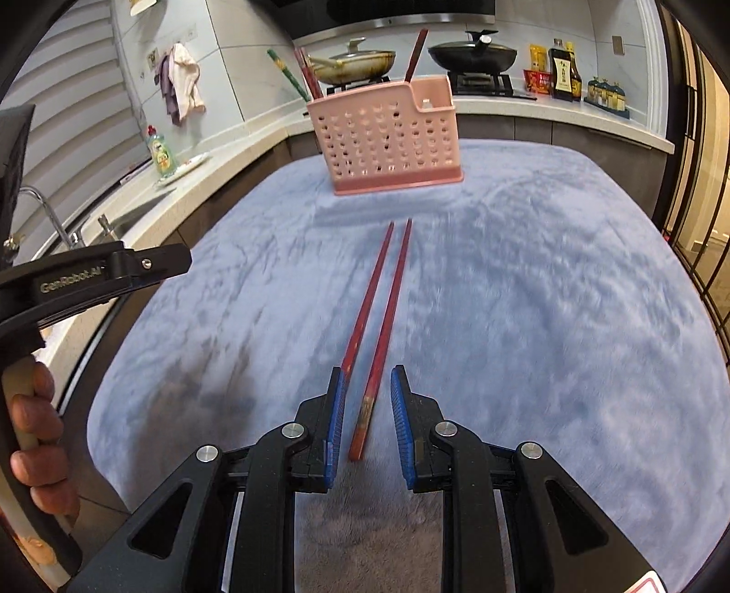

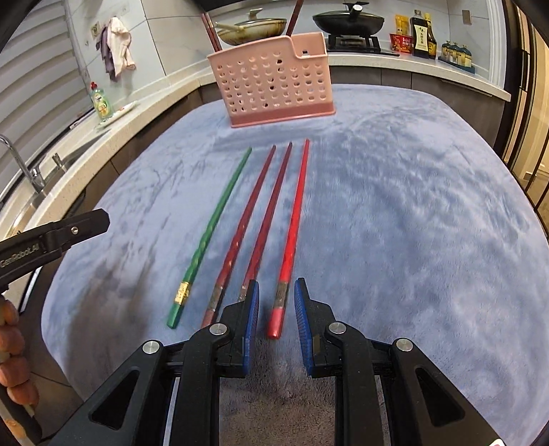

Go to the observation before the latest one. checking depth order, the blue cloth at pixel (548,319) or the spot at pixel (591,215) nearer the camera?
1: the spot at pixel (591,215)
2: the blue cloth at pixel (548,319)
2
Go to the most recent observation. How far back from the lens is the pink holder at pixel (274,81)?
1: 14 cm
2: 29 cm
2
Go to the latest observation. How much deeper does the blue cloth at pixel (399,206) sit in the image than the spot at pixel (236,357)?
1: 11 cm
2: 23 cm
1
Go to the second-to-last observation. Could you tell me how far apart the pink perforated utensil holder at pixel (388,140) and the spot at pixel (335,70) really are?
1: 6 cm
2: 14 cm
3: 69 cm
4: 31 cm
3
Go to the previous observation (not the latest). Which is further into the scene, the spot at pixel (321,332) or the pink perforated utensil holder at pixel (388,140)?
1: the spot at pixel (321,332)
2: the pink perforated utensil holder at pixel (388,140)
2
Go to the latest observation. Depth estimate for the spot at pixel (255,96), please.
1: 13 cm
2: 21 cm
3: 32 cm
3
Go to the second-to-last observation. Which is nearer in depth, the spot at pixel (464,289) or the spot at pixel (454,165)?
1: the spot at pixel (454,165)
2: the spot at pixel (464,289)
2
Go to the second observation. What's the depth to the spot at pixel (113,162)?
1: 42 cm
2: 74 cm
1
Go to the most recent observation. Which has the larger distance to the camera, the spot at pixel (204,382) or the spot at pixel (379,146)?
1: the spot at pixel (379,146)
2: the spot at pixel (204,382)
1
